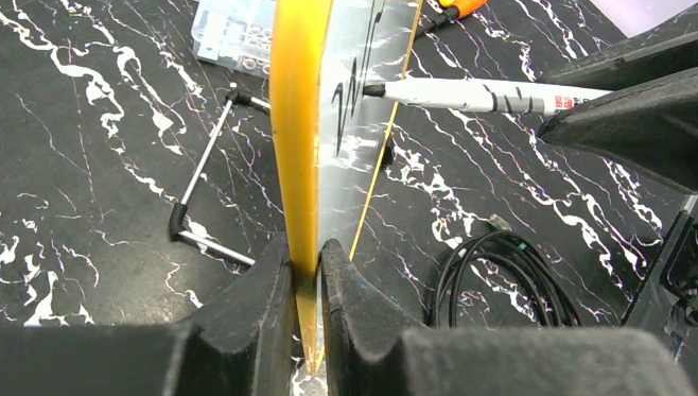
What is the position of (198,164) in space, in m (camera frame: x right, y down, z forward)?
(-0.132, -0.030, 0.392)

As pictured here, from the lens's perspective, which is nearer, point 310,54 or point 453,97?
point 310,54

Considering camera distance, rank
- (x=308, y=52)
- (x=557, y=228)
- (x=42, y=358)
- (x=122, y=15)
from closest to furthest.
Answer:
(x=42, y=358), (x=308, y=52), (x=122, y=15), (x=557, y=228)

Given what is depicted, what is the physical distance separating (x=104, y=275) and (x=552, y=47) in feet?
2.069

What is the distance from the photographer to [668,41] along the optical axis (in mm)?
156

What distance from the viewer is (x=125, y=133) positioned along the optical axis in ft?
1.233

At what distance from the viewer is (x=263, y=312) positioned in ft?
0.273

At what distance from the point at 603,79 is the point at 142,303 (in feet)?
1.050

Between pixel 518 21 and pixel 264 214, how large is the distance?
47.7 cm

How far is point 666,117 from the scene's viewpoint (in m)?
0.158

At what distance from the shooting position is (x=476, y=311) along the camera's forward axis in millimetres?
446

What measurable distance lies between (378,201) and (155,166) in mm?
207

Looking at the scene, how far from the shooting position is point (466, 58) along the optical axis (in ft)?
1.900

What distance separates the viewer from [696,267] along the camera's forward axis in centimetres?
57.6

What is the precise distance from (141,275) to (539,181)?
43.7cm

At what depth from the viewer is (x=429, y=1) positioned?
1.949ft

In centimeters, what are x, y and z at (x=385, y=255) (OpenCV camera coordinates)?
(3.3, 5.3, 43.1)

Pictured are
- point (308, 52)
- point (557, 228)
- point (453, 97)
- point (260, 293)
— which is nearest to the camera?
point (308, 52)

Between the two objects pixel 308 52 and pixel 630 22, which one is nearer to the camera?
pixel 308 52

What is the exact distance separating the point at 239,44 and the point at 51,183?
19.7 centimetres

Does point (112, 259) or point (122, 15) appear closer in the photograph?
point (112, 259)

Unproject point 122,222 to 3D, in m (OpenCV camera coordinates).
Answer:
(-0.179, 0.019, 0.349)

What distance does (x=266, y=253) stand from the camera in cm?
12.2
